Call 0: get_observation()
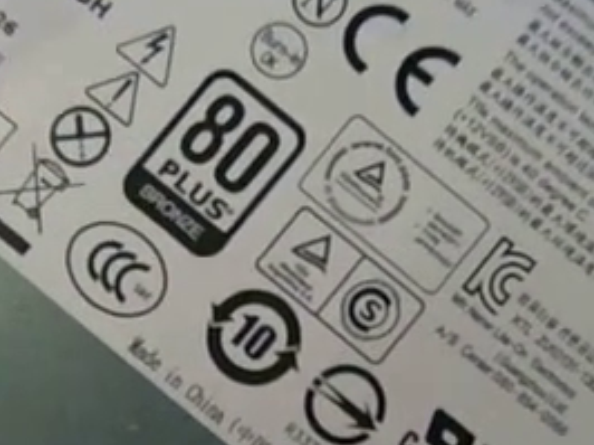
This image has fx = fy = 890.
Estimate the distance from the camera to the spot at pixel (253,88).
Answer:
Approx. 6.7 centimetres.
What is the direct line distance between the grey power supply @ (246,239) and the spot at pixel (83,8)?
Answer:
Approx. 2.1 centimetres.
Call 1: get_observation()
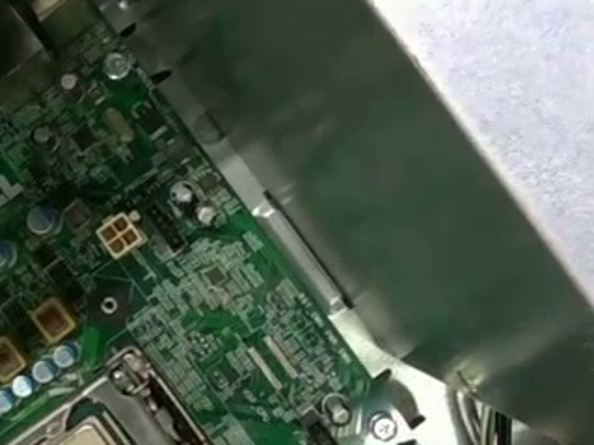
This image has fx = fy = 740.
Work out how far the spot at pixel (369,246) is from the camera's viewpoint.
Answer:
Approx. 15.7 centimetres.
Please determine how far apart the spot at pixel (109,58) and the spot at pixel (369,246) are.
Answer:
Approx. 10.4 centimetres.
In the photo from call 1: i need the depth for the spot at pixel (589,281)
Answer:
Approx. 8.2 centimetres.
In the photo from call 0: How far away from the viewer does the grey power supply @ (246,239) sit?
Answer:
Approx. 6.5 centimetres.
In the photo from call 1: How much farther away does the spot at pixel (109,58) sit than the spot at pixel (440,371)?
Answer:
Approx. 3.5 centimetres.
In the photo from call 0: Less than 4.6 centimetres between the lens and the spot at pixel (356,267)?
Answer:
No.
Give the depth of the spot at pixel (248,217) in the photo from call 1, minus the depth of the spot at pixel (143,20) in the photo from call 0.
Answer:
15.2 centimetres.
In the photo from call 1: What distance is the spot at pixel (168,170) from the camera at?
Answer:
Approx. 21.6 centimetres.
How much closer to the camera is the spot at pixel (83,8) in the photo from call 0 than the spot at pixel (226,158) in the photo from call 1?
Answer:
15.8 centimetres.
